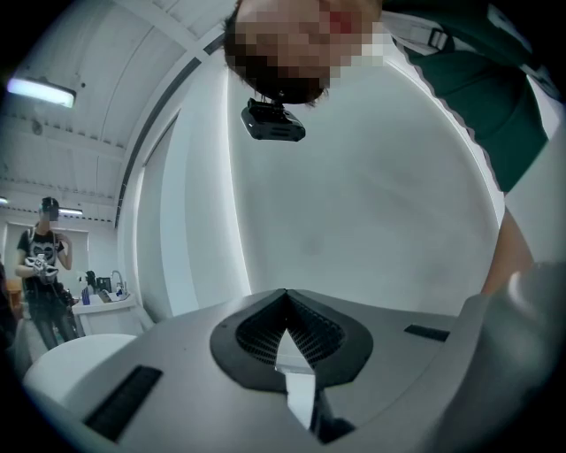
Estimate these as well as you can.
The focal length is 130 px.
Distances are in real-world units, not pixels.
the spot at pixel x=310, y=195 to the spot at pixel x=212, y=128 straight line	48 cm
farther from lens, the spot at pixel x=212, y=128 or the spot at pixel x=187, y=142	the spot at pixel x=212, y=128
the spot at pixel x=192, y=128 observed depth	34 cm
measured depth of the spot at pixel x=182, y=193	29 cm
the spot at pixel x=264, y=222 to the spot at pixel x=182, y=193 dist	24 cm
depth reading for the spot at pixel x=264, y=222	37 cm
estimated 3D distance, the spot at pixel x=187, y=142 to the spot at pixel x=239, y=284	47 cm
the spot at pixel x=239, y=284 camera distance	36 cm
